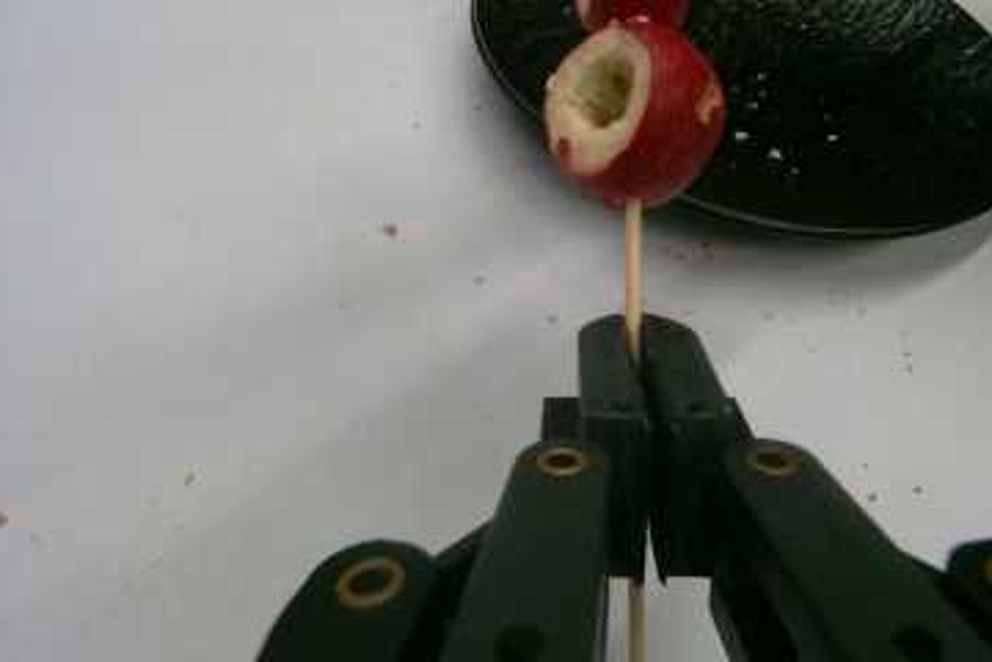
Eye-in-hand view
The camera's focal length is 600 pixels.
Which horizontal direction does the black plate at 877,92 take toward the glossy red fruit at 632,89 in this image, right or left? Return JSON.
=> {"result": "left"}
I'm curious, is the glossy red fruit at 632,89 narrower than 13 millimetres? Return JSON.
=> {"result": false}
Does sliding the glossy red fruit at 632,89 across to the black plate at 877,92 bring it closer to the camera or take it farther from the camera? Return JSON.
=> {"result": "farther"}
